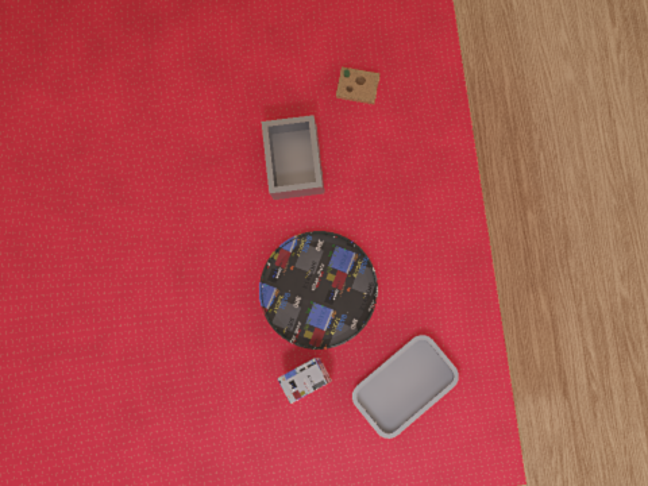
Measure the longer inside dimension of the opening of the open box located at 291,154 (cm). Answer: 9.5
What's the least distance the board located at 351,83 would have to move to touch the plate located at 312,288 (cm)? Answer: 21.7
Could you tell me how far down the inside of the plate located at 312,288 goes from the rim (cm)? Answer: 1.1
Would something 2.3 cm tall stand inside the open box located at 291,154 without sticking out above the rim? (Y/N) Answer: Y.
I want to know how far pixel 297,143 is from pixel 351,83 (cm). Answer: 13.0
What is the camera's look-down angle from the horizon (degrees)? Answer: 81
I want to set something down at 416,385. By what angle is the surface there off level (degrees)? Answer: 0
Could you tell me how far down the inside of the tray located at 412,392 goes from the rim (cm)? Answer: 2.1
